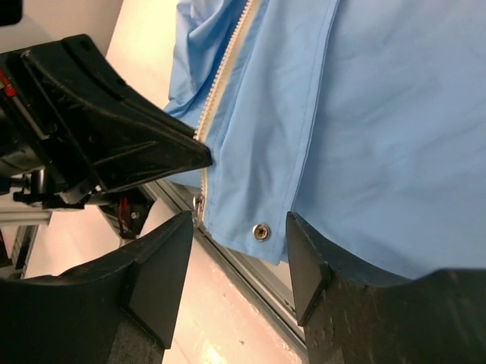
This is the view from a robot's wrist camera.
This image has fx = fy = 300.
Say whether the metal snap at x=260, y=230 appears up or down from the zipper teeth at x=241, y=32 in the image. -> down
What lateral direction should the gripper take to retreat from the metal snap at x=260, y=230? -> left
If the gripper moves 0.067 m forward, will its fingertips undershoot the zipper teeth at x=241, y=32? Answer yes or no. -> yes
